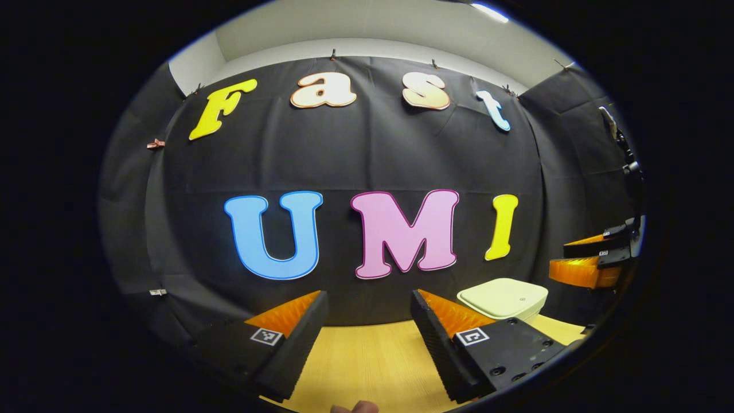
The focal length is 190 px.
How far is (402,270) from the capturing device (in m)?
0.560

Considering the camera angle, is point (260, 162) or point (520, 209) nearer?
point (260, 162)

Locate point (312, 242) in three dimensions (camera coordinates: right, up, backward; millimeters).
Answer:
(-160, -106, -516)

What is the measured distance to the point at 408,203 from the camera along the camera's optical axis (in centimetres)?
56.1

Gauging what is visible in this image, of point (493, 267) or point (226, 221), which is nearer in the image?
point (226, 221)

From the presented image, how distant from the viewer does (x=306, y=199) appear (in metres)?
0.512

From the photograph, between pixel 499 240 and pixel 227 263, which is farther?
pixel 499 240

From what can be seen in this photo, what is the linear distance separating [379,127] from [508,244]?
2.429ft

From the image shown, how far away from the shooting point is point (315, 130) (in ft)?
1.768

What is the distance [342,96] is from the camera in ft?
1.836

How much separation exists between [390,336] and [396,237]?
1.435 feet

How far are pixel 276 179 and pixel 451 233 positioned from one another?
603 millimetres

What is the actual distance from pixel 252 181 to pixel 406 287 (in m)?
0.641

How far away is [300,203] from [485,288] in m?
0.607

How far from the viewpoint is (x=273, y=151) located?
511 mm

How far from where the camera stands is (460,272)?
1.926 ft

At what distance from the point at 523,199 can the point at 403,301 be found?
0.720m

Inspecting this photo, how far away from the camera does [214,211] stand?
0.466 metres

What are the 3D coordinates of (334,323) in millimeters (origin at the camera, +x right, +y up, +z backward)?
(-123, -483, -570)

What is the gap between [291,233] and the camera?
505mm

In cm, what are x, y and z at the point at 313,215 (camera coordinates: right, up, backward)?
(-15.4, -1.6, -51.8)
